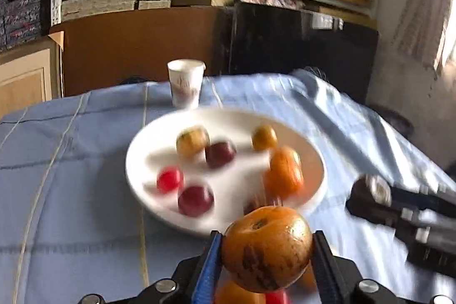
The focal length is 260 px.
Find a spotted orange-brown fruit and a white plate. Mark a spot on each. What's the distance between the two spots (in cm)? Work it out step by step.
Spotted orange-brown fruit: at (265, 246), depth: about 10.3 cm
White plate: at (136, 167), depth: about 28.4 cm
Offset across the image: about 16.2 cm
Depth offset = 28.4 - 10.3 = 18.1 cm
Distance = sqrt(offset across the image^2 + depth offset^2) = sqrt(16.2^2 + 18.1^2) = 24.3 cm
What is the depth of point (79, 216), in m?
0.240
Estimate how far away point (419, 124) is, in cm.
141.6
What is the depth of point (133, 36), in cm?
98.1
